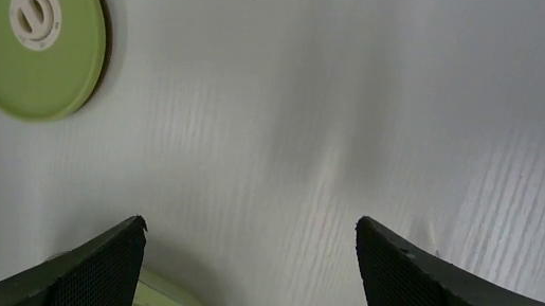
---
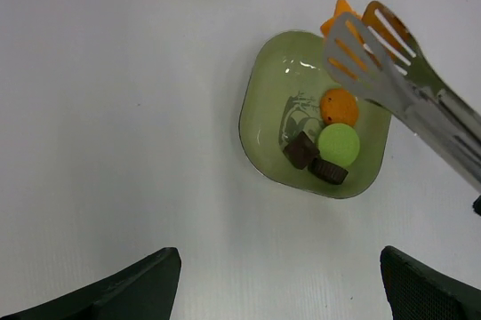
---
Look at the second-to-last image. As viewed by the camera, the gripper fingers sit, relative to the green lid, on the right.
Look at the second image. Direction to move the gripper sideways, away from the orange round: left.
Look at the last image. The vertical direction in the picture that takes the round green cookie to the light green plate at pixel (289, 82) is up.
